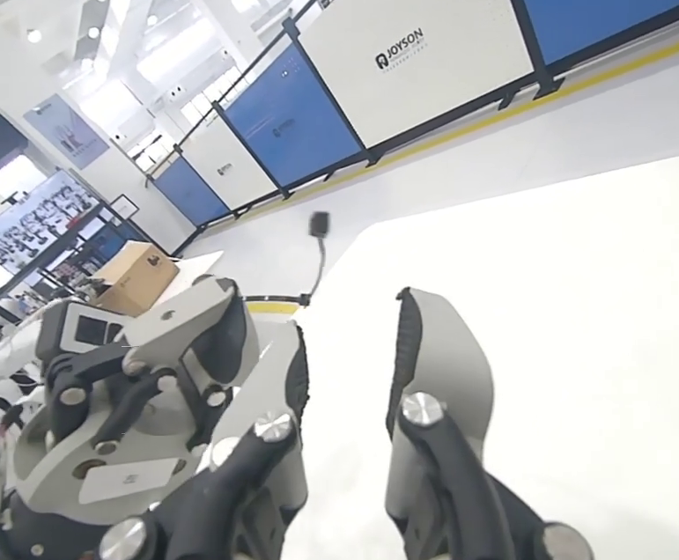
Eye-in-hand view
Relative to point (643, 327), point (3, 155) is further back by 12.5 ft.
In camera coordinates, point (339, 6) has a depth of 8.6 ft.
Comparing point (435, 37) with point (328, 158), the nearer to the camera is point (435, 37).
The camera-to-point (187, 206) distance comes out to 16.9 ft.
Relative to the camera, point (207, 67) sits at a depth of 18.1 ft.
